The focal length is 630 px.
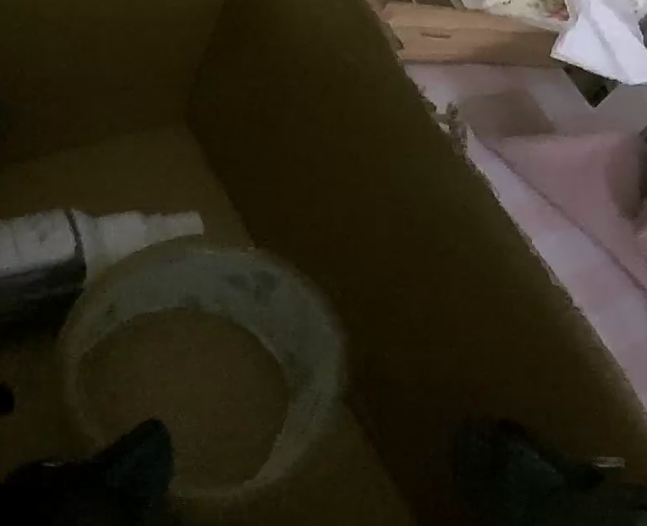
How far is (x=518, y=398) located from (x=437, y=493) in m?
0.06

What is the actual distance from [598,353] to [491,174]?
8.74 inches

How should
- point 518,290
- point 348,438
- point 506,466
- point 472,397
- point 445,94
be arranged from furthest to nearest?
point 445,94, point 348,438, point 472,397, point 518,290, point 506,466

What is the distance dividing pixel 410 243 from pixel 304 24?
79mm

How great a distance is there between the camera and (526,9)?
12.82 inches

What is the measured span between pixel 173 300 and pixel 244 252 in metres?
0.04

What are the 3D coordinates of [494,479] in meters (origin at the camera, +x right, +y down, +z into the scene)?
(0.033, 0.041, 0.113)

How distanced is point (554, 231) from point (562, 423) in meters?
0.22

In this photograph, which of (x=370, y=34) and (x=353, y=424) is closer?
(x=370, y=34)

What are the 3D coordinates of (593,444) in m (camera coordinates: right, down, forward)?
(0.071, 0.047, 0.150)

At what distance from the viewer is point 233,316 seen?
233 millimetres

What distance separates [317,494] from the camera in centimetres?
21.7

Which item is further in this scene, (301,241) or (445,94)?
(445,94)

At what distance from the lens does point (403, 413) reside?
0.684 ft

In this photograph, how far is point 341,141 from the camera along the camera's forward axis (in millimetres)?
197

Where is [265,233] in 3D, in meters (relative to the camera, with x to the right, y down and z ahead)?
(-0.022, -0.011, 0.242)

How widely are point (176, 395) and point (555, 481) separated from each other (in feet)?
0.50

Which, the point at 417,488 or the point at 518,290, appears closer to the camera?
the point at 518,290

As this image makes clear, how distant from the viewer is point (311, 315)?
208mm

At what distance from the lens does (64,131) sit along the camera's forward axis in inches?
9.07

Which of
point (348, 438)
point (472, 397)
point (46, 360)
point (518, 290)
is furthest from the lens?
point (348, 438)

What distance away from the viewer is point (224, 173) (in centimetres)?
25.4

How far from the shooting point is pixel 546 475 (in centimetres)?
9.5
